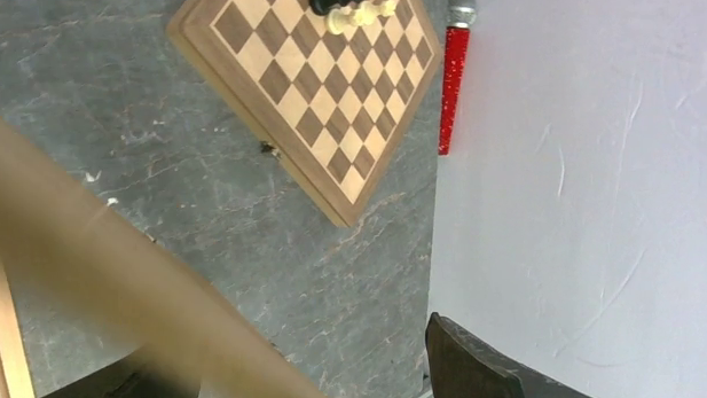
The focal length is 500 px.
how far is the board at (322,90) off the gripper centerline, left or right? No need to be exact.
4 millimetres to the right
How far away along the pointing direction is the board at (322,90) from the gripper fingertips? No need to be exact.
~384 millimetres
